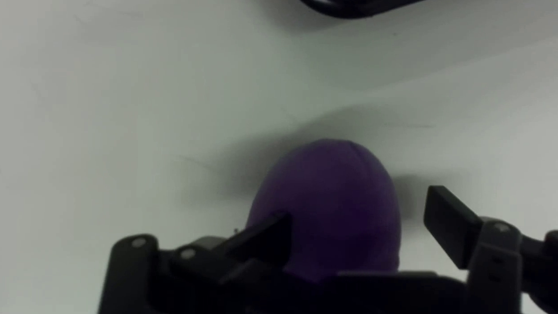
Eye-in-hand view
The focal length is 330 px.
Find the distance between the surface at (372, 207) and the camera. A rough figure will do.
0.14 metres, roughly.
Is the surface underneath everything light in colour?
Yes, the surface is pale.
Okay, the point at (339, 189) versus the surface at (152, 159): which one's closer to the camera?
Going with the point at (339, 189).
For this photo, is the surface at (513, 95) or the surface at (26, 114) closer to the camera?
The surface at (513, 95) is nearer.
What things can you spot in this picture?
A rounded purple object, black gripper fingers and part of a dark, shiny item lie over a pale surface.
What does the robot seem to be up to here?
Grasping a rounded purple object
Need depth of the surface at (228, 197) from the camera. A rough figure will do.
0.19 metres from the camera.
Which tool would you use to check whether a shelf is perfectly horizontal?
A spirit level
